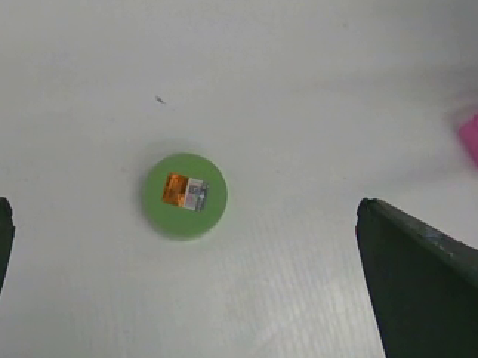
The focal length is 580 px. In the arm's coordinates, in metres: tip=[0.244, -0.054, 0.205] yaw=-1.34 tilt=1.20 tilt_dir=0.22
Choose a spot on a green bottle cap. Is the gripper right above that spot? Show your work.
Green bottle cap: pixel (184, 188)
Going straight down, the gripper lands at: (179, 280)
Offset right in the image ≈ 0.002 m
Offset up in the image ≈ 0.050 m
Image right, in the arm's axes = (cos(yaw), sin(yaw)) = (cos(-1.34), sin(-1.34)) = (0.229, -0.973)
Image up, in the arm's axes = (-sin(yaw), cos(yaw)) = (0.973, 0.229)
Move = offset right * image right + offset up * image up = 0.002 * (0.229, -0.973) + 0.050 * (0.973, 0.229) = (0.049, 0.010) m
Goal = tip + move = (0.244, -0.054) + (0.049, 0.010) = (0.293, -0.044) m
Length of the move = sqrt(0.049^2 + 0.010^2) = 0.050 m
Lined up (within 0.02 m)? 0.050 >= 0.02, so no
